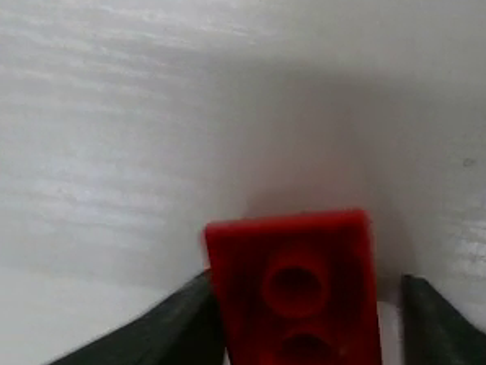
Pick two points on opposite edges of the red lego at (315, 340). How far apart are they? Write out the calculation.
Physical span ≈ 3.1 cm
Endpoints: (229, 349), (378, 335)
Span in pixels = √((378 − 229)² + (349 − 335)²) = 150 px
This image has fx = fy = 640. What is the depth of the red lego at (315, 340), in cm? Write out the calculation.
Depth = focal length × physical span / span in pixels = 640 × 3.1 / 150 = 13.2 cm
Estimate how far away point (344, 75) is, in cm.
13.1
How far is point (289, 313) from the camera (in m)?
0.12
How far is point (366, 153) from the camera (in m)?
0.14
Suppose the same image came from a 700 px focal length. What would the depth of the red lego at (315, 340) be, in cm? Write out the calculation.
Depth = focal length × physical span / span in pixels = 700 × 3.1 / 150 = 14.5 cm
